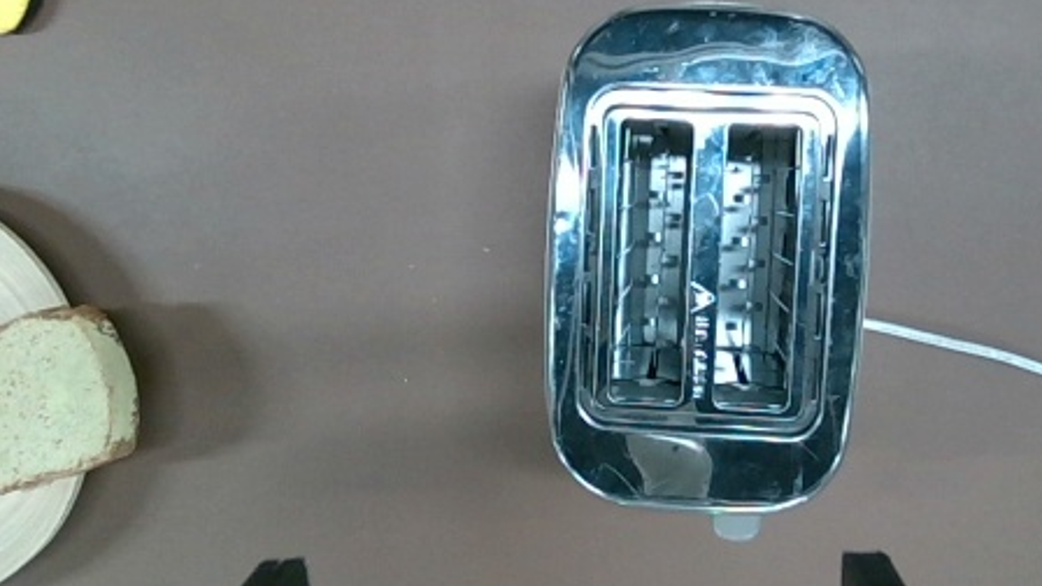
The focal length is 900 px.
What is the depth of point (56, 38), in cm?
63.6
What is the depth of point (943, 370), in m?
0.611
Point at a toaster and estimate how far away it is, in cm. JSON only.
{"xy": [712, 289], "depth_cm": 43.8}
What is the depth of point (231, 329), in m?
0.642
